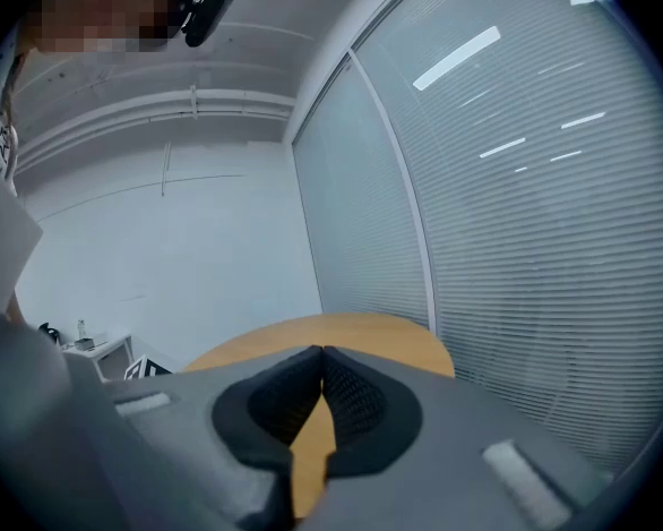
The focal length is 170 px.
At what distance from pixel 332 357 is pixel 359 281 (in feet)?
3.356

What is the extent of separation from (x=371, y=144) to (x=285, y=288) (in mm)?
1430

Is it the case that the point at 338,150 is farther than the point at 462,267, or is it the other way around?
the point at 338,150

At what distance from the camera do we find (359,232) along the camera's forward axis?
40.22 inches

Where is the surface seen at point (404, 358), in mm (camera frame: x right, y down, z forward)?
(223, 282, 466)

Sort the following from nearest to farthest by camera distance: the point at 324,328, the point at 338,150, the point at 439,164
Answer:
1. the point at 439,164
2. the point at 324,328
3. the point at 338,150

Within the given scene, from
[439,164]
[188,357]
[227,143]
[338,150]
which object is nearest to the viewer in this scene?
[439,164]

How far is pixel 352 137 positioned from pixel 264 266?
1336 mm

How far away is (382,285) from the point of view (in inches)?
36.67

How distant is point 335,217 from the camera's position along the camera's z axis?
1.208 metres

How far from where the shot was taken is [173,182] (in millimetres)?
1261

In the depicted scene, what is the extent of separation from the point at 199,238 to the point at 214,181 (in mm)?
628

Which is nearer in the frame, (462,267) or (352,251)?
(462,267)

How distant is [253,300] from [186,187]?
4.516 ft

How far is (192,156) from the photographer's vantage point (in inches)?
53.35

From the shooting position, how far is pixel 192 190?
53.34 inches

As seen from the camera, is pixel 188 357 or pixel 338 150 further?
pixel 188 357

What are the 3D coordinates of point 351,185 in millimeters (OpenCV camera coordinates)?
(126, -499, 1000)

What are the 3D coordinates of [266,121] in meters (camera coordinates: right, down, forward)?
(-0.850, -1.918, 1.777)

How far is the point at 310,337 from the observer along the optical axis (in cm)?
73.9

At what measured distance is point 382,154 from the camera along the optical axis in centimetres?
75.5

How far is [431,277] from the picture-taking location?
0.669m

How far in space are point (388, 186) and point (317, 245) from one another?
868 millimetres
